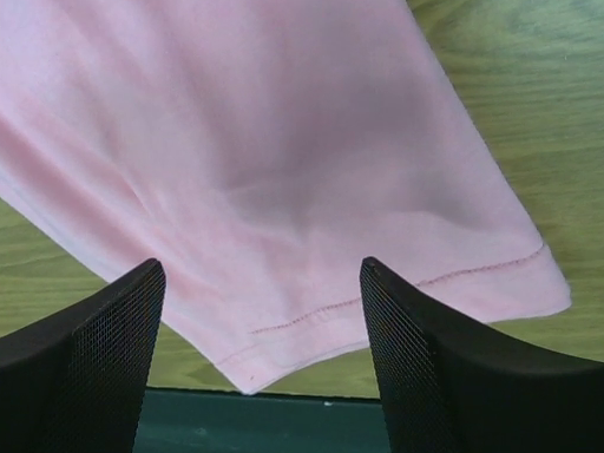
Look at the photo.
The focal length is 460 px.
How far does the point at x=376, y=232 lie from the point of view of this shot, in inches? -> Close to 7.2 in.
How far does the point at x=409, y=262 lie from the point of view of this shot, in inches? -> Close to 7.4 in.
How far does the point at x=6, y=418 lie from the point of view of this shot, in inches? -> Close to 2.5 in.
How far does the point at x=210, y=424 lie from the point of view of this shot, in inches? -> Close to 12.4 in.
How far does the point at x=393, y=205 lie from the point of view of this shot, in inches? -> Close to 6.8 in.
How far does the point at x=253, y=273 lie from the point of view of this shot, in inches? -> Close to 8.3 in.
